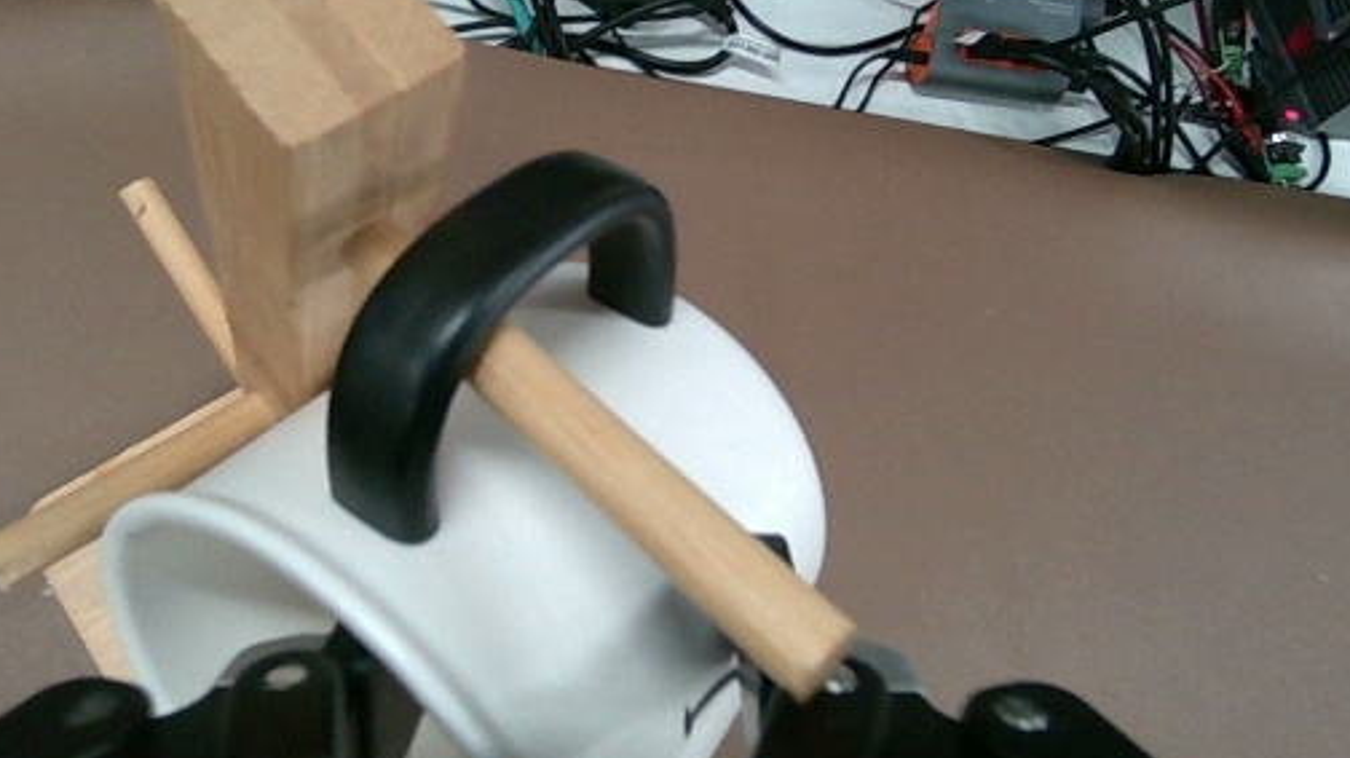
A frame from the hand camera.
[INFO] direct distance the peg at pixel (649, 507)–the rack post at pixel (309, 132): 5.5 cm
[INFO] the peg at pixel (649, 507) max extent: 5.1 cm
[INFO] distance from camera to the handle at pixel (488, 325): 11.9 cm
